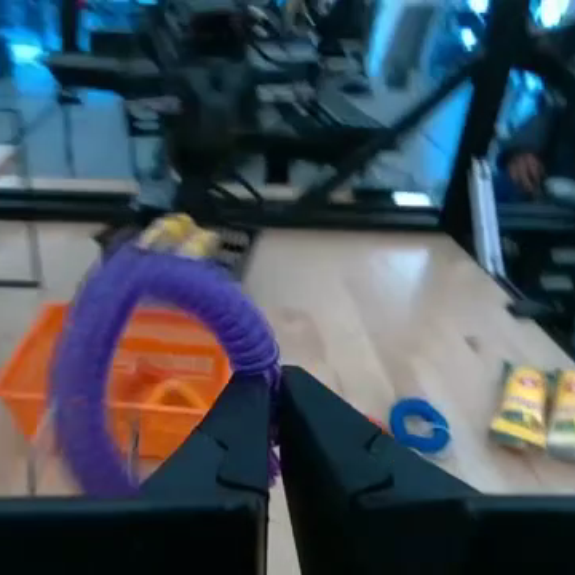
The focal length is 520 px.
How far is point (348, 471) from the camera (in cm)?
6.4
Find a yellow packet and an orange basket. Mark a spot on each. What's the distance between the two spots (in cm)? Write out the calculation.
Yellow packet: at (519, 422), depth ≈ 37.7 cm
Orange basket: at (171, 364), depth ≈ 43.1 cm
Gap in the image plane ≈ 26.3 cm
Depth gap = 43.1 - 37.7 = 5.4 cm
Straight-line distance = √(gap in the image plane² + depth gap²) = √(26.3² + 5.4²) = 26.8 cm
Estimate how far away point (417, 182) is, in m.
0.80
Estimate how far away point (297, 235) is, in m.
0.71
